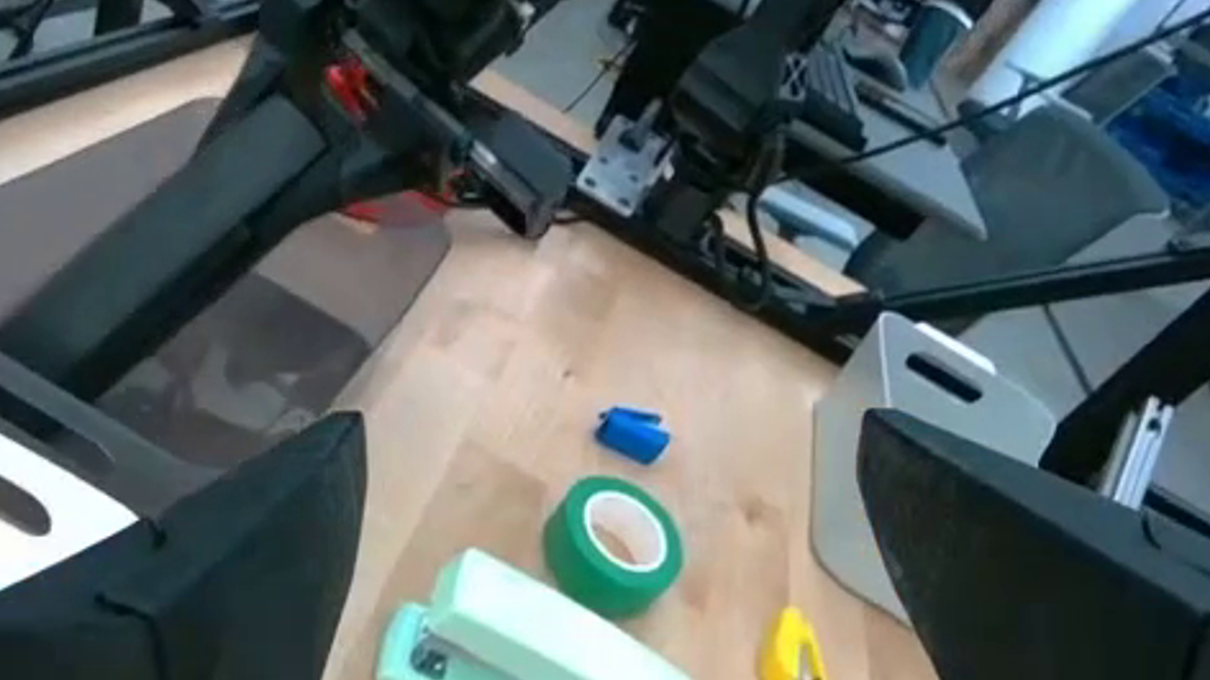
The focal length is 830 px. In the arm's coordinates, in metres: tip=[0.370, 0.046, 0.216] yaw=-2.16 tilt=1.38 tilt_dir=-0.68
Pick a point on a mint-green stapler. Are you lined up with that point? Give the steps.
Mint-green stapler: at (506, 655)
Where the gripper would land if lowered straight down: below the image
Offset right in the image: about 0.060 m
Offset up in the image: about 0.090 m
Image right, in the arm's axes = (cos(yaw), sin(yaw)) = (cos(-2.16), sin(-2.16)) = (-0.556, -0.831)
Image up, in the arm's axes = (-sin(yaw), cos(yaw)) = (0.831, -0.556)
Move = offset right * image right + offset up * image up = 0.060 * (-0.556, -0.831) + 0.090 * (0.831, -0.556) = (0.041, -0.100) m
Goal = tip + move = (0.370, 0.046) + (0.041, -0.100) = (0.411, -0.054) m
Length of the move = sqrt(0.041^2 + (-0.100)^2) = 0.108 m
Lined up (within 0.02 m)? 0.108 >= 0.02, so no
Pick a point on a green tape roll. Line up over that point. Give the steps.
Green tape roll: at (613, 550)
Where the gripper would land if lowered straight down: below the image
Offset right in the image: about 0.120 m
Offset up in the image: about 0.174 m
Image right, in the arm's axes = (cos(yaw), sin(yaw)) = (cos(-2.16), sin(-2.16)) = (-0.556, -0.831)
Image up, in the arm's axes = (-sin(yaw), cos(yaw)) = (0.831, -0.556)
Move = offset right * image right + offset up * image up = 0.120 * (-0.556, -0.831) + 0.174 * (0.831, -0.556) = (0.078, -0.196) m
Goal = tip + move = (0.370, 0.046) + (0.078, -0.196) = (0.448, -0.150) m
Length of the move = sqrt(0.078^2 + (-0.196)^2) = 0.211 m
Lined up already (within 0.02 m)? 0.211 >= 0.02, so no
